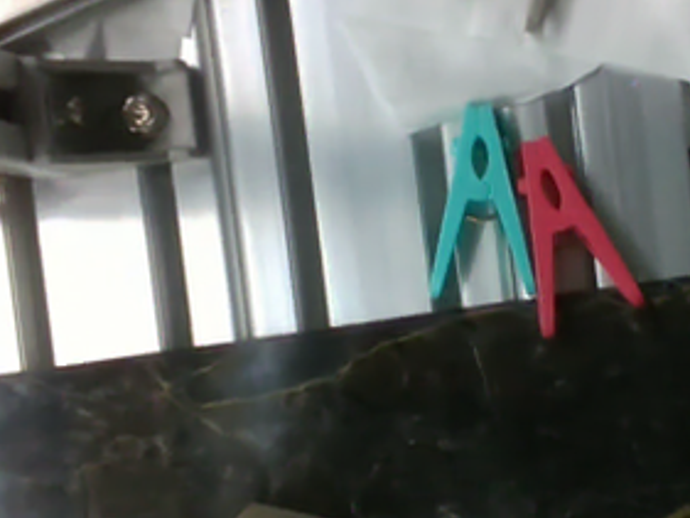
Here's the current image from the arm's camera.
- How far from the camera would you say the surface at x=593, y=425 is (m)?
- 0.319 meters
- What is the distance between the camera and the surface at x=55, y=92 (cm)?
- 30.5 centimeters
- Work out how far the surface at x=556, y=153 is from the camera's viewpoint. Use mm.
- 311 millimeters
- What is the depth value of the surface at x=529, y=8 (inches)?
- 12.4 inches
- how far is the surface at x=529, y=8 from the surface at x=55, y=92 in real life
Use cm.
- 13.1 centimeters
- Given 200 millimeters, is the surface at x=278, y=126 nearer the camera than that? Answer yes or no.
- No
